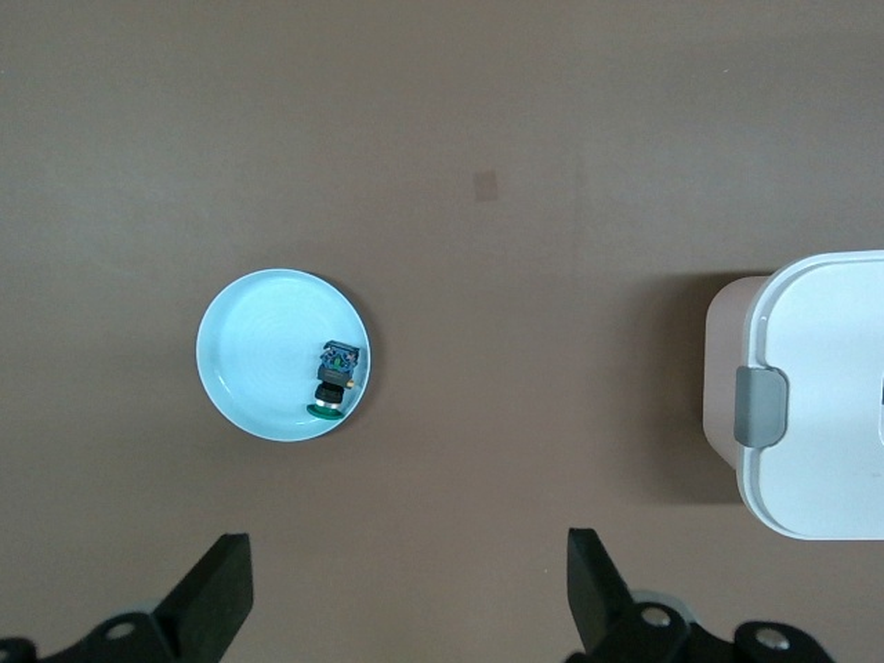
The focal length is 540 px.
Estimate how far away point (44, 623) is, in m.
0.631
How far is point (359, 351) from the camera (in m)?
0.566
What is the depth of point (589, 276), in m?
0.559
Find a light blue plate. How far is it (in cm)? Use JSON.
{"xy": [265, 330], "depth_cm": 57.2}
